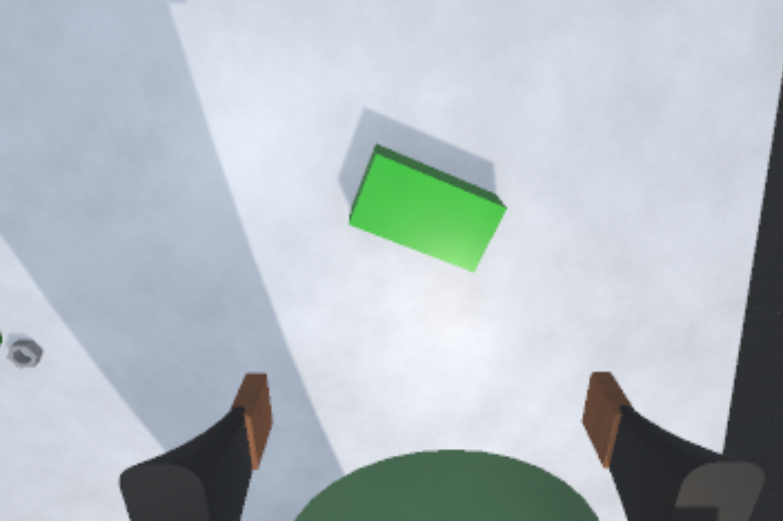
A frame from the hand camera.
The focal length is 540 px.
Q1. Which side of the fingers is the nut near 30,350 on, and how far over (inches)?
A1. 9.5 inches left, roughly.

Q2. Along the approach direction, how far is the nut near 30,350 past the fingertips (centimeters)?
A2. About 15.4 centimeters.

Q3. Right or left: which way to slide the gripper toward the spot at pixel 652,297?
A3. That's right.

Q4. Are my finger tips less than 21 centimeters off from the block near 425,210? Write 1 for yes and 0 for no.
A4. 1

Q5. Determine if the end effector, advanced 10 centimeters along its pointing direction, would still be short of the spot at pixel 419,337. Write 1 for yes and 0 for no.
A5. 1

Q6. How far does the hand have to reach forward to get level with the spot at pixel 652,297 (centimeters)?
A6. The spot at pixel 652,297: 17.9 centimeters.

